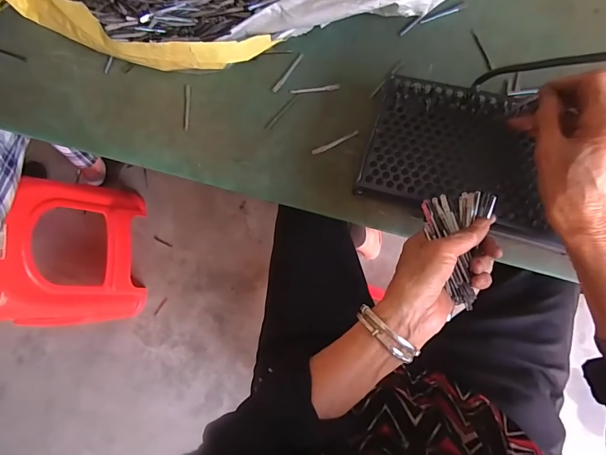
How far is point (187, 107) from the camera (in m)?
0.519
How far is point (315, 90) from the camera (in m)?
0.498
